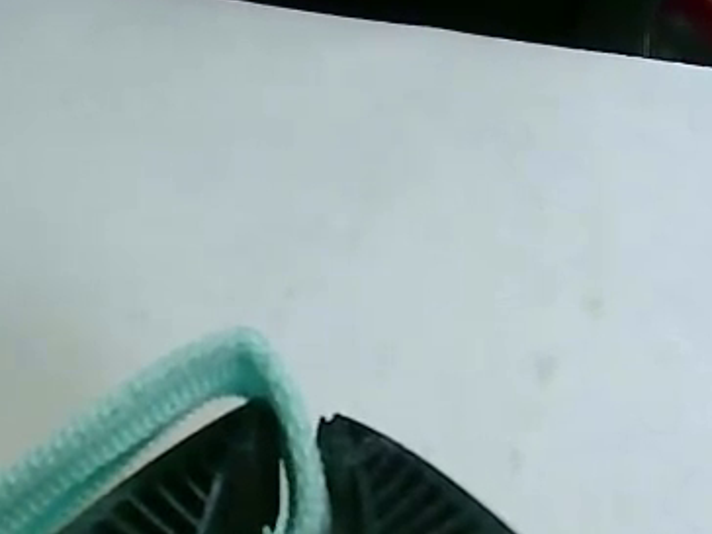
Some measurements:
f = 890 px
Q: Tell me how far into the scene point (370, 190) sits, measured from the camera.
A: 315 millimeters
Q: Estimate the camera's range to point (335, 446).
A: 130 millimeters
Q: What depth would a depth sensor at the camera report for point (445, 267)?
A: 307 millimeters
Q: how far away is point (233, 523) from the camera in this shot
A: 118 millimeters
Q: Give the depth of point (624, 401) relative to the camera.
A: 295 millimeters
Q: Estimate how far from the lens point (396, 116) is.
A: 324 millimeters
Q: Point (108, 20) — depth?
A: 335 millimeters
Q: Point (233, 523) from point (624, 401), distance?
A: 205 millimeters
